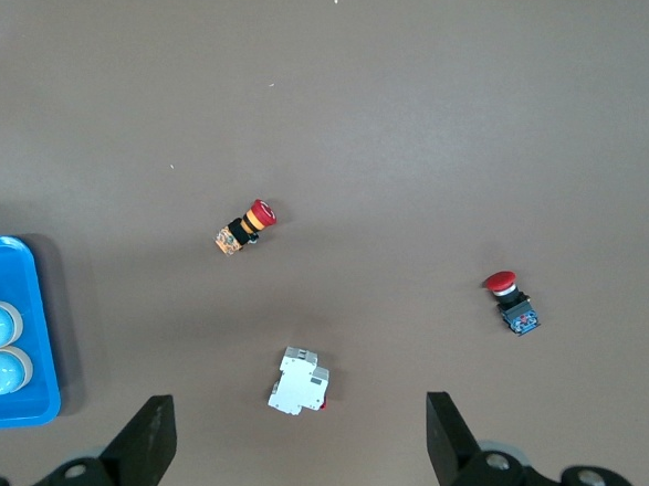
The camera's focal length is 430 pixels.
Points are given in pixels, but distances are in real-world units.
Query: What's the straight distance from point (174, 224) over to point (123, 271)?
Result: around 0.098 m
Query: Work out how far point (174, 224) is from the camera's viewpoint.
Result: around 0.570 m
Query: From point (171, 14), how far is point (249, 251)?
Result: around 0.312 m
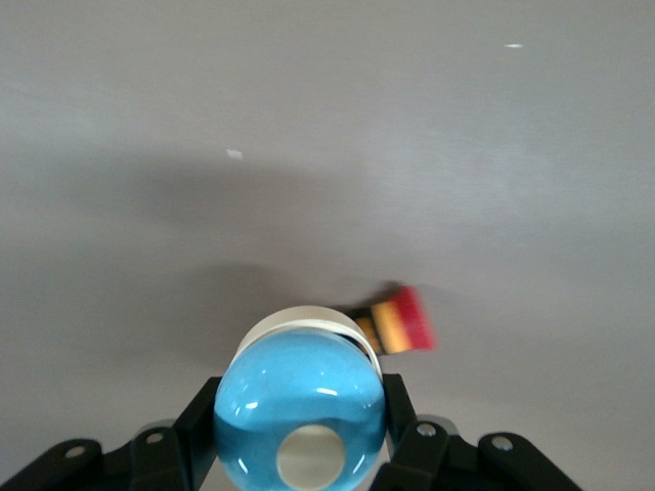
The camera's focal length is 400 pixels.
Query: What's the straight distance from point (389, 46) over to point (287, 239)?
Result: around 0.122 m
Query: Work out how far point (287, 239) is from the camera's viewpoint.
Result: around 0.233 m
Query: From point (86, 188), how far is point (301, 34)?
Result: around 0.151 m
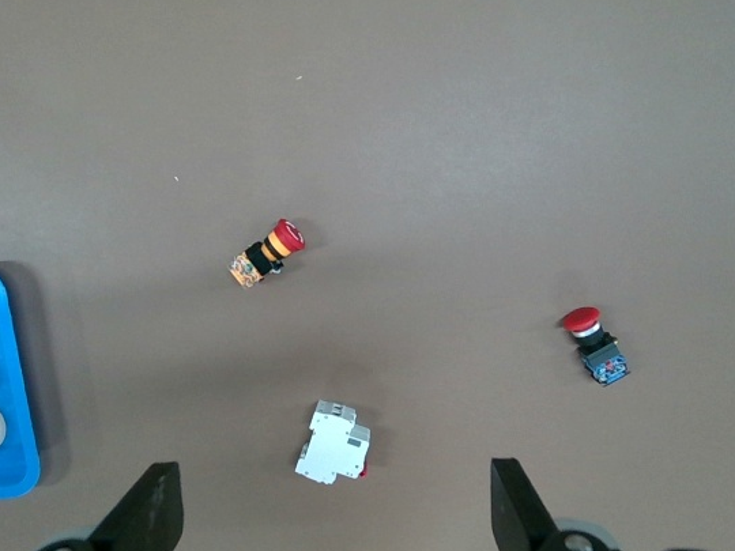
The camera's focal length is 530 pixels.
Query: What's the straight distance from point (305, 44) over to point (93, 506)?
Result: around 0.577 m
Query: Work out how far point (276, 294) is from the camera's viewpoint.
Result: around 0.571 m
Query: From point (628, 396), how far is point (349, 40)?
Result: around 0.479 m
